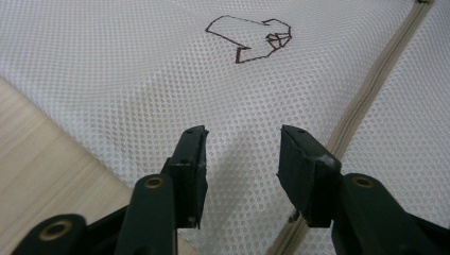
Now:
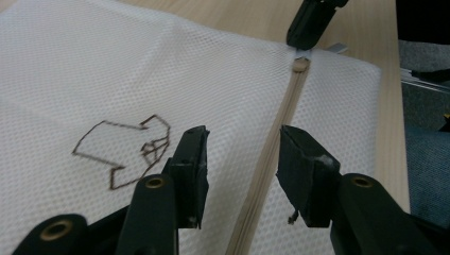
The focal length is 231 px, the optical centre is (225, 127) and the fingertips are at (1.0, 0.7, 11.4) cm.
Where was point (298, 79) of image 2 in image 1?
[420, 11]
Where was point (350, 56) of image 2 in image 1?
out of view
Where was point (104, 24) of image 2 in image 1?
out of view
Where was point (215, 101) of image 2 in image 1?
[331, 17]
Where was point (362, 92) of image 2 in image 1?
out of view
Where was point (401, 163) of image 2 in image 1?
out of view
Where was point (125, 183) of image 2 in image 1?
[252, 58]
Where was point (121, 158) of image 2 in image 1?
[247, 41]
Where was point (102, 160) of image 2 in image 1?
[230, 40]
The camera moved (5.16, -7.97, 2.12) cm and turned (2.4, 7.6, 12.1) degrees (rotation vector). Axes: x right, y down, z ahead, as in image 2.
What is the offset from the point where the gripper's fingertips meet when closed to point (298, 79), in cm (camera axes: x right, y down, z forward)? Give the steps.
Match in image 1: (420, 11)
Lens distortion: small
With the camera's turn undone = (420, 11) rotated by (-2.4, -7.6, -12.1) degrees = (346, 1)
Parallax in y = 1 - 79 = -78 px
Pixels from centre = 1 - 127 = -126 px
Depth = (focal length · move down - pixels from centre · move ahead) / parallax = (231 · (-7.97) - (-126) · 2.12) / (-78) = (-1841.07 - (-267.12)) / (-78) = -1573.95 / (-78) = 20.2 cm
Right of the camera = (x - centre x) · depth / focal length = (298 - 225) · 20.2 / 231 = 6.4 cm
Down from the camera = (y - centre y) · depth / focal length = (79 - 127) · 20.2 / 231 = -4.2 cm
From the fingertips = (right, down, depth) - fingertips = (6.4, -4.2, 20.2) - (1.0, 0.7, 11.4) = (5.4, -4.9, 8.8) cm
Between the fingers? no
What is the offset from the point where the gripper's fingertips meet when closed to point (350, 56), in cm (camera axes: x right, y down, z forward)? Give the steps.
Match in image 1: out of view, so can't triangulate
Estimated depth ≈ 22.7 cm
Right of the camera ≈ 12.5 cm
Down from the camera ≈ -7.0 cm
From the fingertips = (right, down, depth) - fingertips = (12.5, -7.0, 22.7) - (1.0, 0.7, 11.4) = (11.5, -7.7, 11.3) cm
Between the fingers? no
